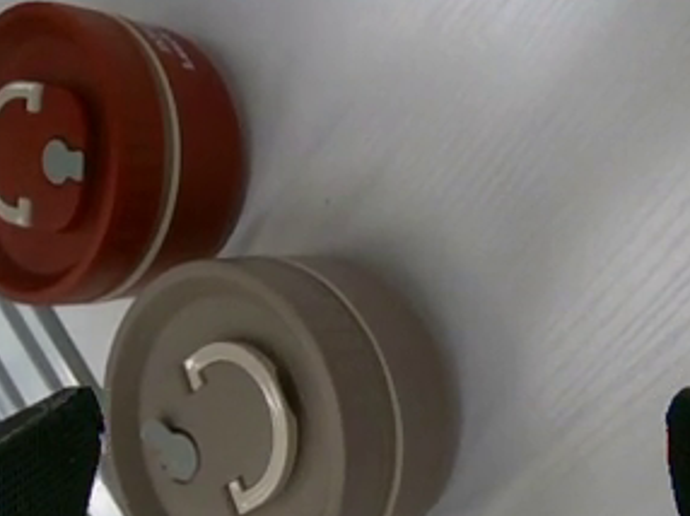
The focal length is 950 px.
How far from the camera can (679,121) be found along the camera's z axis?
27.7 centimetres

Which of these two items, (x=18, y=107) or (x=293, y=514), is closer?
(x=293, y=514)

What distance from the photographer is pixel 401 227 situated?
34.0 centimetres

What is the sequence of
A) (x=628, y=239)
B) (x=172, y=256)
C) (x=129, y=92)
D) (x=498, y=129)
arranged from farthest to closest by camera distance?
(x=172, y=256) → (x=129, y=92) → (x=498, y=129) → (x=628, y=239)

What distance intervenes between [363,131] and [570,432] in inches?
5.16

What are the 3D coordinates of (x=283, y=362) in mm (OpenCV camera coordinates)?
(-19, 33, 297)

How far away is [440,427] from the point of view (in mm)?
316

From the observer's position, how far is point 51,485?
131 millimetres

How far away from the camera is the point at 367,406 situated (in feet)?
0.942

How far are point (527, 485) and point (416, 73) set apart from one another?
0.147m

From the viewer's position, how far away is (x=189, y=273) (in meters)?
0.316

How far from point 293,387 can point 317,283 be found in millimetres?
35

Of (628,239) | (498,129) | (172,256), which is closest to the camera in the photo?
(628,239)

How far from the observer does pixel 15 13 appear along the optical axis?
0.364 meters

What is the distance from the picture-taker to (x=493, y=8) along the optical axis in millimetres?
314

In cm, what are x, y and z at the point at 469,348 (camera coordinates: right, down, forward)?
(4.3, 3.1, 32.4)

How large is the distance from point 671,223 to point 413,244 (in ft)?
0.307

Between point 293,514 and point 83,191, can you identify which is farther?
point 83,191

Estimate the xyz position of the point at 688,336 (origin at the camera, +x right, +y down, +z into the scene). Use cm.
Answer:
(10.3, 2.4, 27.7)

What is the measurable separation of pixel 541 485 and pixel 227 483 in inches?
4.06

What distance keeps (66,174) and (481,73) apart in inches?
6.02

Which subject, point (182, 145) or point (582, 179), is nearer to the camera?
point (582, 179)

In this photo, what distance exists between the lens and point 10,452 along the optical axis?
118mm
